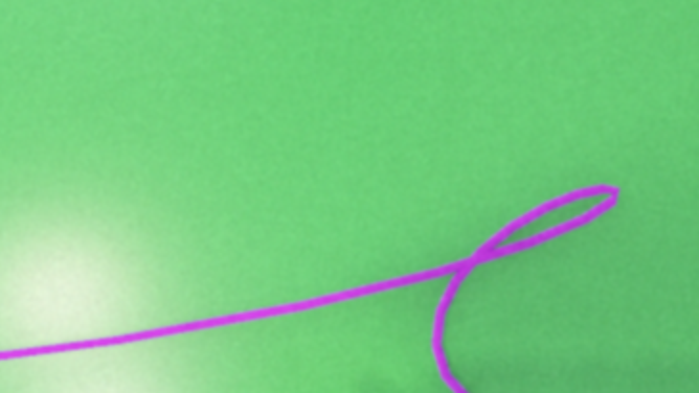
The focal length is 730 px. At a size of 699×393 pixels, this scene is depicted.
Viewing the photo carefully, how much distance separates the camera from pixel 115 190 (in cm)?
26.2

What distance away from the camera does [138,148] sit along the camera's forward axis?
264 mm

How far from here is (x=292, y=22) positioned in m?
0.268

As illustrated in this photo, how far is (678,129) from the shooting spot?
0.261m

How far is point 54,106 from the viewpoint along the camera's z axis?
267 millimetres

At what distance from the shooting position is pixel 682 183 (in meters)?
0.259

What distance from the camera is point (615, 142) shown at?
0.855ft

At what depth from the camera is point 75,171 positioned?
0.865ft

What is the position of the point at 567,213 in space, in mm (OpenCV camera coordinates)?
(77, 6, 258)

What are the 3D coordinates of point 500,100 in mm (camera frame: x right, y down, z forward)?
(54, -34, 263)

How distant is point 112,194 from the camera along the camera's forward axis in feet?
0.861

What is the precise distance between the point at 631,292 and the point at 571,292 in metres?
0.020

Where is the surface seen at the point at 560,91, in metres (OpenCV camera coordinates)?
(0.076, -0.038, 0.263)
